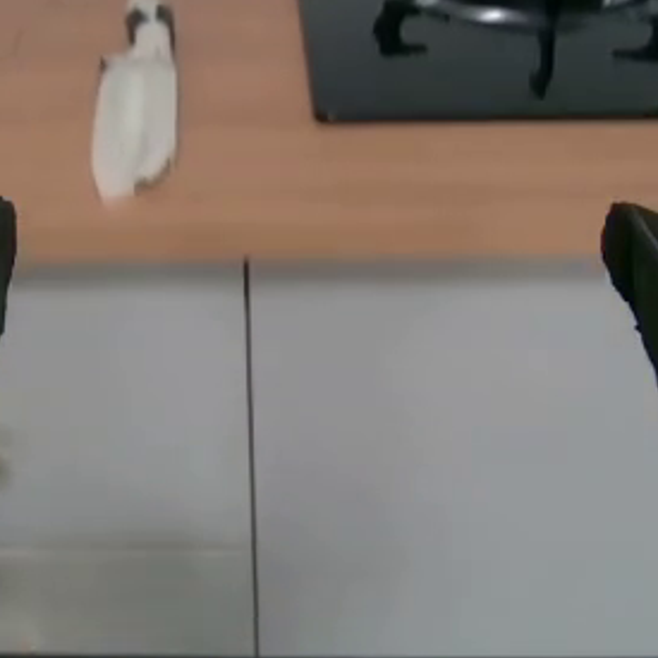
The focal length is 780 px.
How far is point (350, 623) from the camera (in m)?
0.56
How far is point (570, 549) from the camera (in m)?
0.51
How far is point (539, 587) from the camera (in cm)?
53.6
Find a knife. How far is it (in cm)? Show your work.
Position in the image: (135, 106)
Edges: (95, 94), (177, 98)
Size in pixels = √((177 - 95)² + (98 - 94)²) = 82 px
Real size ≈ 4.5 cm
Distance = focal length · real size / size in pixels = 780 · 4.5 / 82 = 42.8 cm
